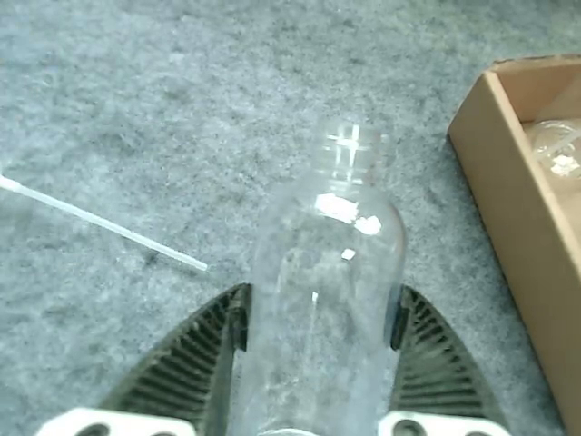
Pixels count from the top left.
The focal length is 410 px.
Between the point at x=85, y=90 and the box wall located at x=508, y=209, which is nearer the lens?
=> The box wall located at x=508, y=209
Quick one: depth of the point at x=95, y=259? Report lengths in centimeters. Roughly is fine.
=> Roughly 16 centimeters
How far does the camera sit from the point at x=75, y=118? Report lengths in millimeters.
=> Roughly 190 millimeters
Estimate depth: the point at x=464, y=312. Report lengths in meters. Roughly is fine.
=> Roughly 0.17 meters
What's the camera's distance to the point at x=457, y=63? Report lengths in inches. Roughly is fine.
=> Roughly 9 inches
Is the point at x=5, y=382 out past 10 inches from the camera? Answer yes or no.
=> No
